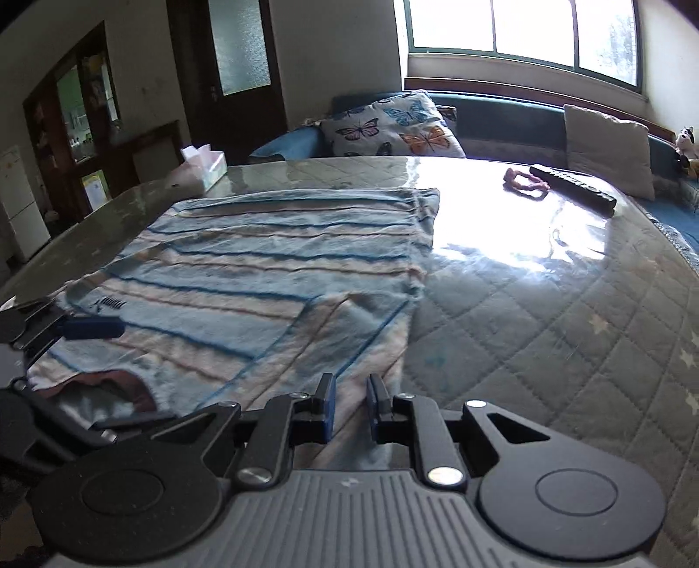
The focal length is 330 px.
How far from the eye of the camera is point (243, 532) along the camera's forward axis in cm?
4.0

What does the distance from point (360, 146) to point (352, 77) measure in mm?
683

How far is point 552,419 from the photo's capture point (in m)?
0.155

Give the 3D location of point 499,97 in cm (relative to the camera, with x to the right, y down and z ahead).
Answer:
(89.2, -121.9, 149.9)

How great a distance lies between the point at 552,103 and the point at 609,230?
2.016 m

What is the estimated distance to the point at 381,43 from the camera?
1470mm

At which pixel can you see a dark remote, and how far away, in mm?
(572, 186), 399 mm

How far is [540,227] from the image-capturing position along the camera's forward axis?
12.82 inches

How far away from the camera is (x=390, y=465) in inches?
5.70

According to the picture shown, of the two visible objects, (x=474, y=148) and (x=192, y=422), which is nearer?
(x=192, y=422)

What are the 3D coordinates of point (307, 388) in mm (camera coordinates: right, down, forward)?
(-24, 51, 187)

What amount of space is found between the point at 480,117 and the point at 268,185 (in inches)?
60.19

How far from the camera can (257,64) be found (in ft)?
6.297

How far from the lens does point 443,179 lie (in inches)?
17.92

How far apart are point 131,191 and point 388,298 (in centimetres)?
84.2

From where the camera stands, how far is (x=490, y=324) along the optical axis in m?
0.221

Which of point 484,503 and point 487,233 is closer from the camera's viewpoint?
point 484,503

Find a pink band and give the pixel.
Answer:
[524, 184]

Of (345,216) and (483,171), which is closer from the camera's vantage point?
(345,216)
